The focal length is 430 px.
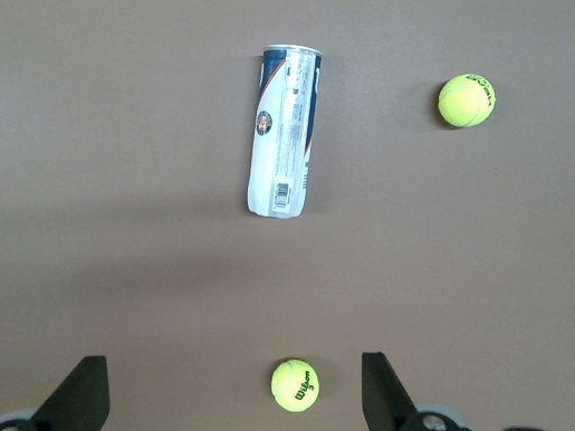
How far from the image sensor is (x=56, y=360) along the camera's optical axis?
635mm

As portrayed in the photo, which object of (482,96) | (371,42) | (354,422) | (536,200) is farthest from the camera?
(354,422)

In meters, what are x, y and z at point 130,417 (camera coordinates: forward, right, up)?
(0.659, -0.243, -0.311)

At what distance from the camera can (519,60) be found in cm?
58.7

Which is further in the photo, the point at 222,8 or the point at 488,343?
the point at 488,343

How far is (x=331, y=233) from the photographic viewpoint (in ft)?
2.036

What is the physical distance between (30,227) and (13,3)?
301 millimetres

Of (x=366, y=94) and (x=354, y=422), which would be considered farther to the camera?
(x=354, y=422)

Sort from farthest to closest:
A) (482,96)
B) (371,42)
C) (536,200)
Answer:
1. (536,200)
2. (371,42)
3. (482,96)

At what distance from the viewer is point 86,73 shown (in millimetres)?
559

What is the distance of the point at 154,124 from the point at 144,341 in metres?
0.318

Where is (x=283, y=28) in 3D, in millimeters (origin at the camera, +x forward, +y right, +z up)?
(563, -6, 248)

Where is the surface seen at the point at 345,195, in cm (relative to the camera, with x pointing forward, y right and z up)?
(61.2, 8.1, 2.8)

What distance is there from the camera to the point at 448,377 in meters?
0.672

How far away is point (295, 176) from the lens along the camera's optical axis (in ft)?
1.746

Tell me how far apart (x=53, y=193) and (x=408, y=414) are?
0.598m

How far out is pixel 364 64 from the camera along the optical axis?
57.8cm

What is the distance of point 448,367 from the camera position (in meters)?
0.669

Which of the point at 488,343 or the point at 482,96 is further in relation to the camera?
the point at 488,343

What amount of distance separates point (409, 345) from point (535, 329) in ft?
0.621

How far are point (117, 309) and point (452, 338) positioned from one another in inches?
19.61

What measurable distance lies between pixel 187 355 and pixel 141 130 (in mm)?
337

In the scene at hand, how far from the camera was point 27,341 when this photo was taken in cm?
62.7
